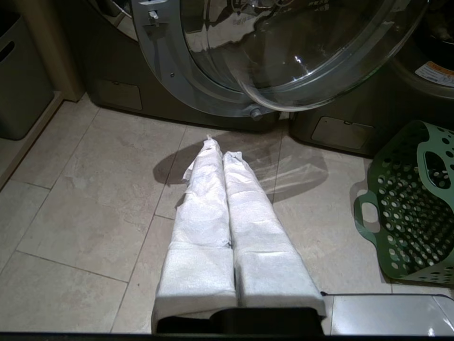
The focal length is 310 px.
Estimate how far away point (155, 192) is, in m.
1.023
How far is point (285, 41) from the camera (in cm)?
57.2
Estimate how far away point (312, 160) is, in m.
1.085
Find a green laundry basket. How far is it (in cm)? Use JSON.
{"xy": [431, 173], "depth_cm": 71.6}
